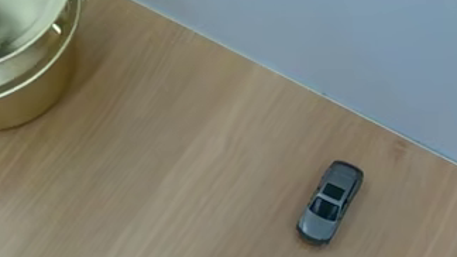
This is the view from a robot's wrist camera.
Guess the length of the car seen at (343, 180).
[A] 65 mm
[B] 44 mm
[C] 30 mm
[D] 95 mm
A

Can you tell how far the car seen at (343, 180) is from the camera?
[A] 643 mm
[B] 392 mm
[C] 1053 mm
B

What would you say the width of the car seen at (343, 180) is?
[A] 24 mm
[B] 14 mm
A

